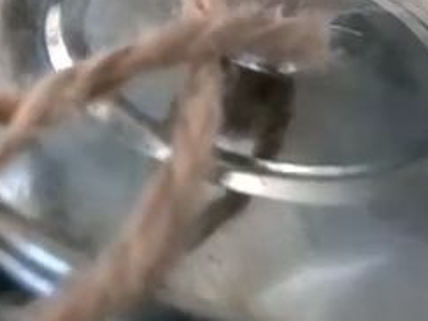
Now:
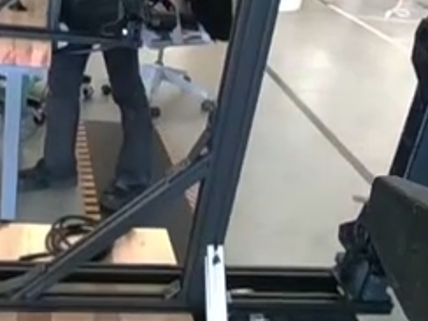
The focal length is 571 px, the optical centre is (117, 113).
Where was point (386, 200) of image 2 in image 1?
on the gripper
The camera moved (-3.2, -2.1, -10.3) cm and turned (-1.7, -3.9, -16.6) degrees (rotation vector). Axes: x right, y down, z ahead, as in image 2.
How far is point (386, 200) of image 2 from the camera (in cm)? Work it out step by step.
In image 1: it moves with the camera, so can't triangulate
Estimated depth: about 10.3 cm
